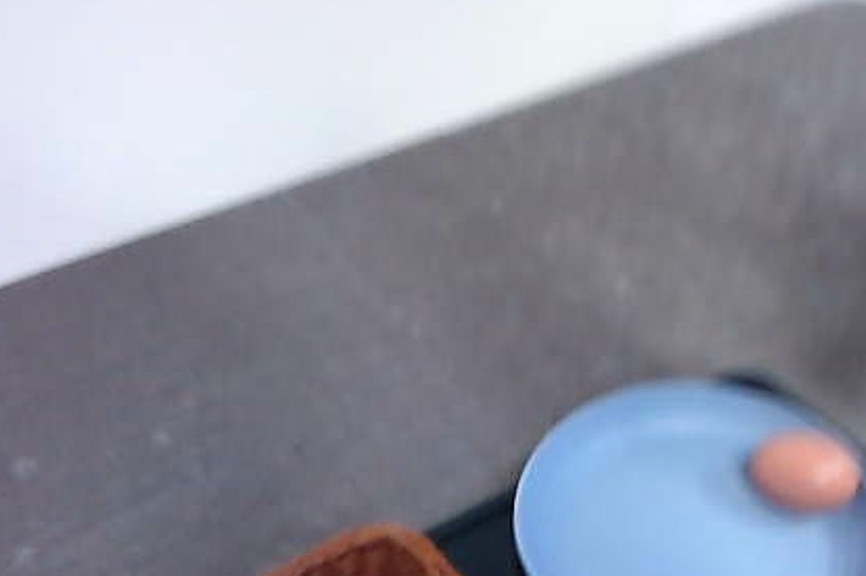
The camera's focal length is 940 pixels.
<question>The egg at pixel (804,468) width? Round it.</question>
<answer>Best guess: 6cm.</answer>
